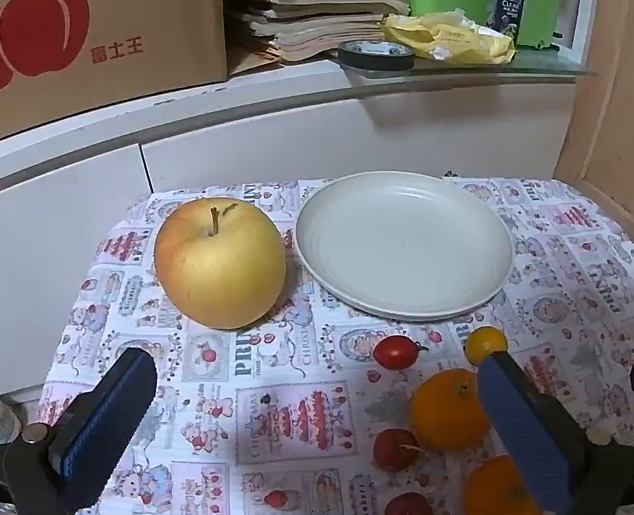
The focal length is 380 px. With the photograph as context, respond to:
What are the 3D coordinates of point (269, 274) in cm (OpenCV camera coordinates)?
(-3.1, 1.1, 24.6)

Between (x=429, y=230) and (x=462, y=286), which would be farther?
(x=429, y=230)

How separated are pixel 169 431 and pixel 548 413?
216 mm

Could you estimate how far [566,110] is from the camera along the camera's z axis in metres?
0.66

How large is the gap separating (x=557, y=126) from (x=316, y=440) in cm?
81.2

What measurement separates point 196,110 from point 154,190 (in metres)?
0.11

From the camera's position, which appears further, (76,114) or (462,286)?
(76,114)

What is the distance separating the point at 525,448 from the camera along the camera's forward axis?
73 millimetres

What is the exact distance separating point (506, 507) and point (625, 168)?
0.96m

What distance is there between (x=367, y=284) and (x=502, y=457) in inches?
6.75

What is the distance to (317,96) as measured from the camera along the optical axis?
0.42 metres

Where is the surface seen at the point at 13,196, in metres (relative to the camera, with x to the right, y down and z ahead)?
(-0.334, -0.063, 0.316)

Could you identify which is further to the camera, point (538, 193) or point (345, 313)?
point (538, 193)

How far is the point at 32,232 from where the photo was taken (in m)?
0.35

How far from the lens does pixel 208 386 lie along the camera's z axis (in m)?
0.24

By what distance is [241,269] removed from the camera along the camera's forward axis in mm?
229

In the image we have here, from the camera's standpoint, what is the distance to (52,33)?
264 mm

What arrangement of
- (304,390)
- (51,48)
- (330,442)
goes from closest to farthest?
(330,442), (304,390), (51,48)

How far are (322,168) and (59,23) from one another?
0.37 m

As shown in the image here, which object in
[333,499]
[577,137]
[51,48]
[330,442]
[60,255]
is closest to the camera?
[333,499]

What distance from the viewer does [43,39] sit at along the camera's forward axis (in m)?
0.26

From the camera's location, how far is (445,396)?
7.72 inches

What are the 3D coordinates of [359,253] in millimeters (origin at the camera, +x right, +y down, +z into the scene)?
(37, -3, 329)
